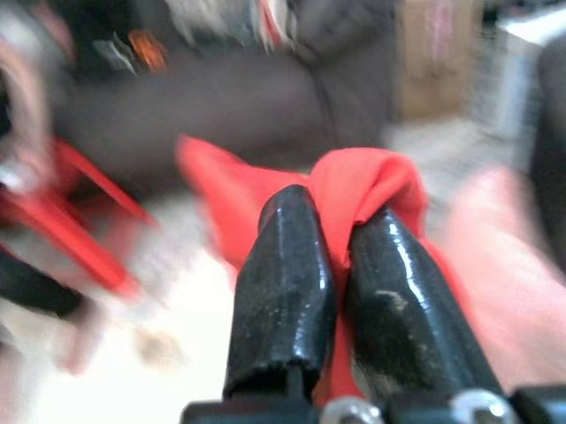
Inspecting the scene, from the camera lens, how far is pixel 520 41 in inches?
34.17

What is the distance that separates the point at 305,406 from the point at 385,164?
0.151 ft

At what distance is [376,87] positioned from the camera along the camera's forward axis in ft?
2.999

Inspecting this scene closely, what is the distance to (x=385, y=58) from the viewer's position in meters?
0.870

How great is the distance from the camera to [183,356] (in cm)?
92.6

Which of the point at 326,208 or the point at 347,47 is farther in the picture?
the point at 347,47

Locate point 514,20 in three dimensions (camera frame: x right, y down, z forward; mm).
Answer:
(594, -472, 909)

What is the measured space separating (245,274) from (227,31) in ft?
3.624

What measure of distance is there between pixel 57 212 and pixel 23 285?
0.709 ft

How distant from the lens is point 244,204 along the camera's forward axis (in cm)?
10.4

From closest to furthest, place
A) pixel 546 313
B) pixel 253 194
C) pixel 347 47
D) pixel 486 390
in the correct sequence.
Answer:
pixel 486 390
pixel 253 194
pixel 546 313
pixel 347 47

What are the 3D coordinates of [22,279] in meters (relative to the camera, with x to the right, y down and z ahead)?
(-0.664, 0.191, 0.908)

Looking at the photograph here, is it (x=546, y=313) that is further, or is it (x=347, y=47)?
(x=347, y=47)

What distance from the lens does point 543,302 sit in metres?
0.533

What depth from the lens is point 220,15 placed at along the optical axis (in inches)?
39.29

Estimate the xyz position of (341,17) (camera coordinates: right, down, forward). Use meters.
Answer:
(0.140, -0.441, 0.832)

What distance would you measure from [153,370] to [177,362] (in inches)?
2.61

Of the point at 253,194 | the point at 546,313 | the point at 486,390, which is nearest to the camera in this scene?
the point at 486,390

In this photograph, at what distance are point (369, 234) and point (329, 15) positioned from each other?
2.938ft

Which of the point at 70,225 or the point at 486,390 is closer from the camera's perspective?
the point at 486,390

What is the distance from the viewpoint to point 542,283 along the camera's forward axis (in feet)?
1.816

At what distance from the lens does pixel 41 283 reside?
0.949 m

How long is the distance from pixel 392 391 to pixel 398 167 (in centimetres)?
4.3
